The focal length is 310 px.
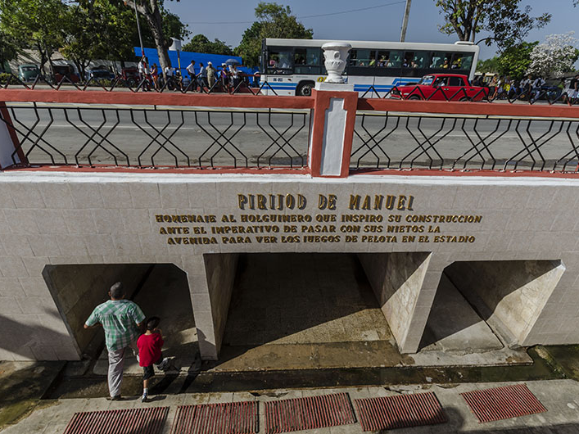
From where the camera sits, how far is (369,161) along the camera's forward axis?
258 inches

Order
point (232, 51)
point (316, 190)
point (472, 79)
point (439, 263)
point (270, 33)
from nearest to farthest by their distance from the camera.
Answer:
point (316, 190)
point (439, 263)
point (472, 79)
point (270, 33)
point (232, 51)

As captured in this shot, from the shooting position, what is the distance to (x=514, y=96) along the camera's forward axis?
14.0 feet

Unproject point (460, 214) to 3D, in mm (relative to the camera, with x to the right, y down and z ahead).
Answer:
(2495, -32, 4513)

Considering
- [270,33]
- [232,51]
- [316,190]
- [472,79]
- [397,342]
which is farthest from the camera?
[232,51]

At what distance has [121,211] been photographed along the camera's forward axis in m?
4.17

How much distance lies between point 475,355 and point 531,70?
38.7 metres

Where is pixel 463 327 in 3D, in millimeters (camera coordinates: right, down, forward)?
(3750, 2363, 6654)

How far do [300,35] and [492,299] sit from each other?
49920mm

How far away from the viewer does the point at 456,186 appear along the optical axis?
4288mm

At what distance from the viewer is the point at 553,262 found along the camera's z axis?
5.24m

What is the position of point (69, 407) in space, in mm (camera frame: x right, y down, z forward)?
(-3342, 2888, 4777)

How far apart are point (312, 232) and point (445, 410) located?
3.51m

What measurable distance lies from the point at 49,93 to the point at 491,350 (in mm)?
8260

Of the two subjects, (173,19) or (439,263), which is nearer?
(439,263)

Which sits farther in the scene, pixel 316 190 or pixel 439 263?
pixel 439 263

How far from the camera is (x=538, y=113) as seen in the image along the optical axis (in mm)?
4038

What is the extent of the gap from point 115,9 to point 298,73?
18.6 metres

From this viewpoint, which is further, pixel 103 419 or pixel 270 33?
pixel 270 33

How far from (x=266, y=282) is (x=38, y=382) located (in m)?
4.56

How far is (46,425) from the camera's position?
14.9 ft

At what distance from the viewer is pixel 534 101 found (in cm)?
401

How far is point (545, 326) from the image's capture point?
5844 millimetres
